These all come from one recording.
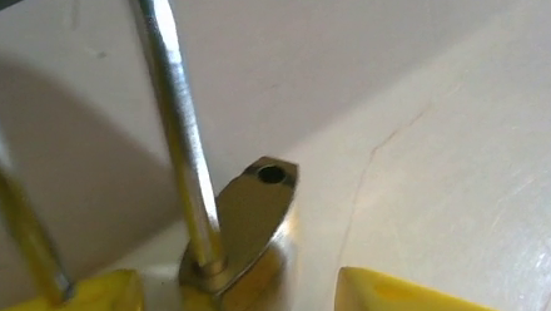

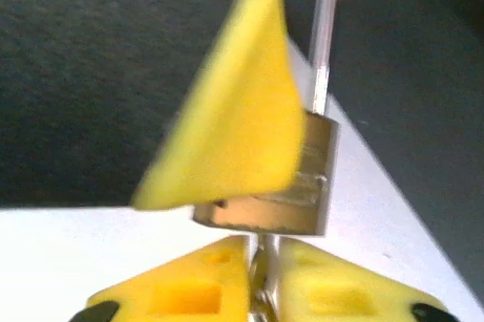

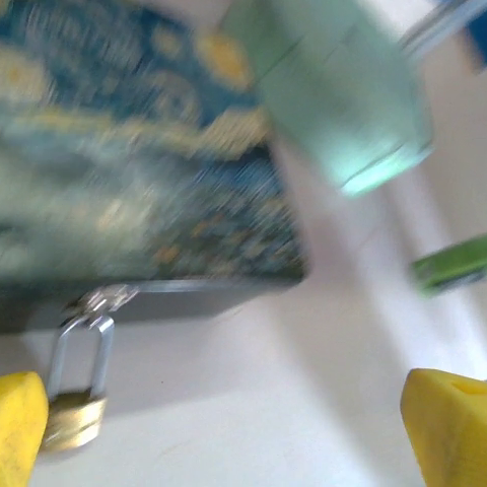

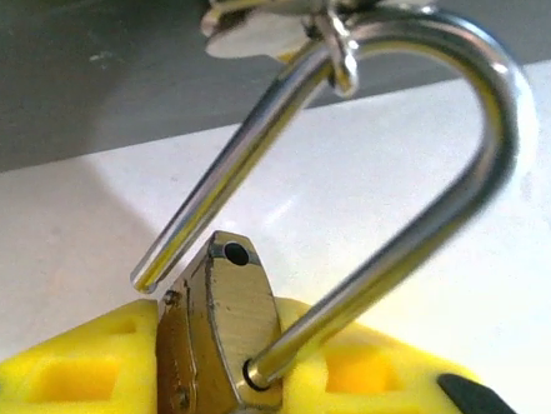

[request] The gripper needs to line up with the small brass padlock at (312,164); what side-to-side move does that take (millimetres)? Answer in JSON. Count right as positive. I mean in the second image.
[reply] {"right_mm": 9}
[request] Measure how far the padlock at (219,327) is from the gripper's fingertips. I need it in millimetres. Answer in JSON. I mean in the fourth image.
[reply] {"result_mm": 23}
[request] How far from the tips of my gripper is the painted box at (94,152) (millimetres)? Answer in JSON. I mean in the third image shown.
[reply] {"result_mm": 120}
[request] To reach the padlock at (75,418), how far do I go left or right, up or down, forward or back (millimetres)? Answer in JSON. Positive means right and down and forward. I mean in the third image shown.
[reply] {"right_mm": -69, "down_mm": 84, "forward_mm": 60}
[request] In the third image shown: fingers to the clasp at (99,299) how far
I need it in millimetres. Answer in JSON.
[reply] {"result_mm": 82}
